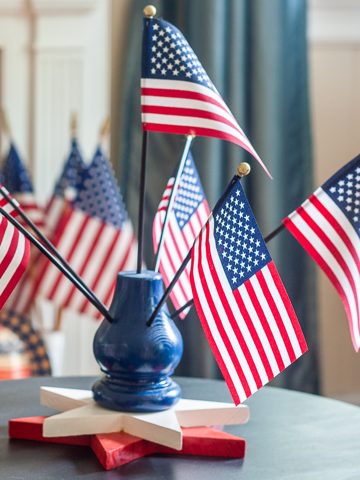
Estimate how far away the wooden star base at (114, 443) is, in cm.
151.4
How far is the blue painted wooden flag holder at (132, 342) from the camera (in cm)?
154.0
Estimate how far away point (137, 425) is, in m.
1.53
